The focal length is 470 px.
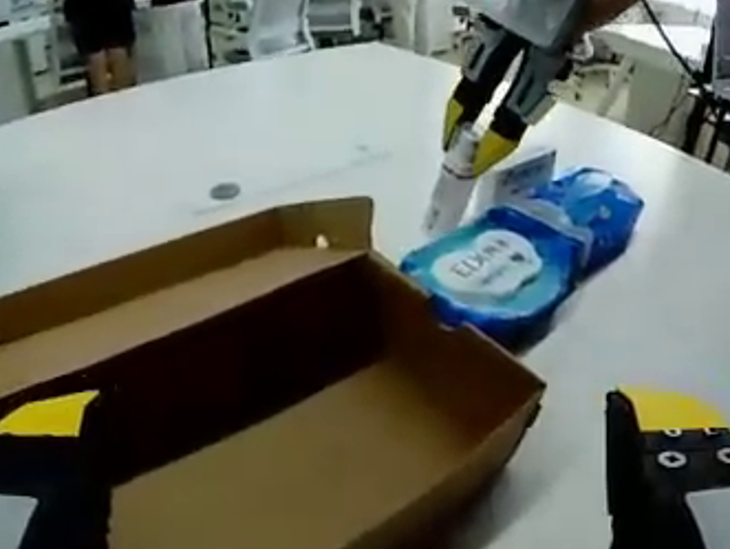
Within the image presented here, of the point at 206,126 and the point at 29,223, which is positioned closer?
the point at 29,223

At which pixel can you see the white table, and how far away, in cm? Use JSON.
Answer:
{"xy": [144, 144], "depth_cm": 65.9}

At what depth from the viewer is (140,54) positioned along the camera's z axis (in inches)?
96.45

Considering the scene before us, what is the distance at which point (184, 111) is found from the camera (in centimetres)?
77.1

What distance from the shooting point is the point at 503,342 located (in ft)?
1.214

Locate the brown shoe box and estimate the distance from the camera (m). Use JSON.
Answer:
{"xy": [278, 422], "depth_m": 0.310}

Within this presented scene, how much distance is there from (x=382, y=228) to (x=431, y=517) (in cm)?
32.9

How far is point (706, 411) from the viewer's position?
0.285 feet

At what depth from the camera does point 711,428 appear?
8.0 centimetres

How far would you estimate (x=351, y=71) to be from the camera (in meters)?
0.967

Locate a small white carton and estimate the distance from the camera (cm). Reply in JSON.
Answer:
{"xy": [521, 175], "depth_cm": 49.7}

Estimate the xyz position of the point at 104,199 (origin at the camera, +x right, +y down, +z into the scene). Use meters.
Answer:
(-0.336, -0.085, 0.530)

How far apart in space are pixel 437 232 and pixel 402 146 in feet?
0.856

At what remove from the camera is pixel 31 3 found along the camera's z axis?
3459 mm

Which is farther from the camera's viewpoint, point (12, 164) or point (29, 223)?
point (12, 164)

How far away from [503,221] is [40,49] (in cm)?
349.2

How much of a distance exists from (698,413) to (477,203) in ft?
1.463

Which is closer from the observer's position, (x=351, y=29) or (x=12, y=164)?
(x=12, y=164)

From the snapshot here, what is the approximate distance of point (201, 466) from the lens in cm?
27.7

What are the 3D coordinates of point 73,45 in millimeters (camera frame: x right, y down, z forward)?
(-1800, -1318, 2181)
